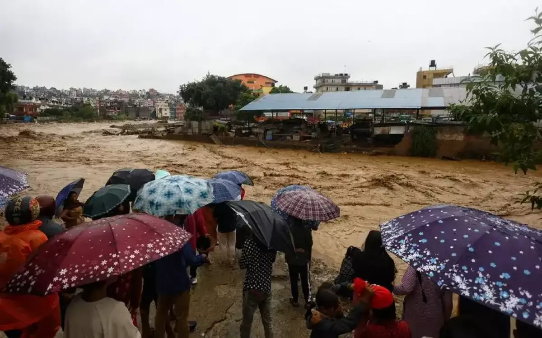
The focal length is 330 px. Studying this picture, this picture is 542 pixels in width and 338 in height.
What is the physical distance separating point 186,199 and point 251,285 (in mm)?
1086

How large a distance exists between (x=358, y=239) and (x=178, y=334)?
14.7 ft

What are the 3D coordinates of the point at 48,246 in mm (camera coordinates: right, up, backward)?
(-1285, -448, -1922)

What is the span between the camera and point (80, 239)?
193 centimetres

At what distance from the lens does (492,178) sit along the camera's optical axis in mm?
12195

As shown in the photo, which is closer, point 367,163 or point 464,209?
point 464,209

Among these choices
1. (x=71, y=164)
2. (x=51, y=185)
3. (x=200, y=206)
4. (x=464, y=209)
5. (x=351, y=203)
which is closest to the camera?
(x=464, y=209)

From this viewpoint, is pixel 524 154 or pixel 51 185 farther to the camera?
pixel 51 185

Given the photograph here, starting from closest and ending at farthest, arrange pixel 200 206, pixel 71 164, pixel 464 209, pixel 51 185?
pixel 464 209
pixel 200 206
pixel 51 185
pixel 71 164

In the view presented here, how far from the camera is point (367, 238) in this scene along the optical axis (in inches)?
119

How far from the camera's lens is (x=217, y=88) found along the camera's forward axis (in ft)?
126

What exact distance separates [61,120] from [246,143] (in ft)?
172

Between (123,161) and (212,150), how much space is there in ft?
17.0

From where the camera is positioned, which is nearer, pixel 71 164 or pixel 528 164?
pixel 528 164

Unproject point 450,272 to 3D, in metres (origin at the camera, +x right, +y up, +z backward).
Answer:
(1.00, -0.58, -1.86)

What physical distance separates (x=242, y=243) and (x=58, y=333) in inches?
92.7

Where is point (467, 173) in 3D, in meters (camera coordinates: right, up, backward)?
(7.80, -0.16, -13.24)

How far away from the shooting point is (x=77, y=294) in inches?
79.5

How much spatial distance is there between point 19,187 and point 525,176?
15.4 m

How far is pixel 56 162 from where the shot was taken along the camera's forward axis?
1589 cm

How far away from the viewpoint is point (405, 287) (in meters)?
2.68

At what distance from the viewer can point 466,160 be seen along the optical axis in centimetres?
1591

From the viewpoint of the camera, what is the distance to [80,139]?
90.8 feet
